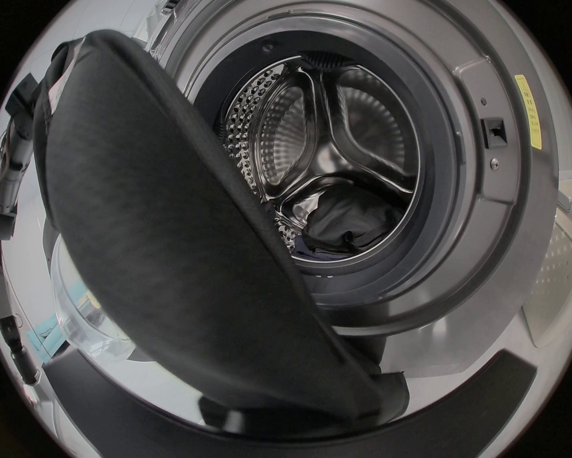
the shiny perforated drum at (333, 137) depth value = 32.9 centimetres
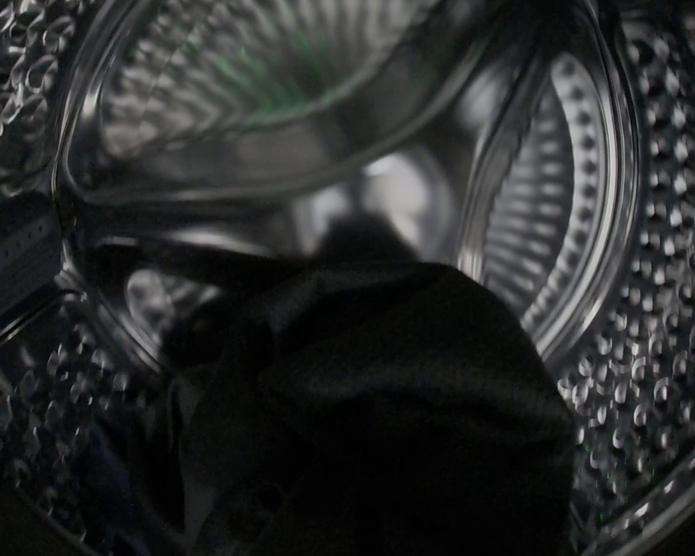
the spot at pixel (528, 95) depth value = 12.9 centimetres
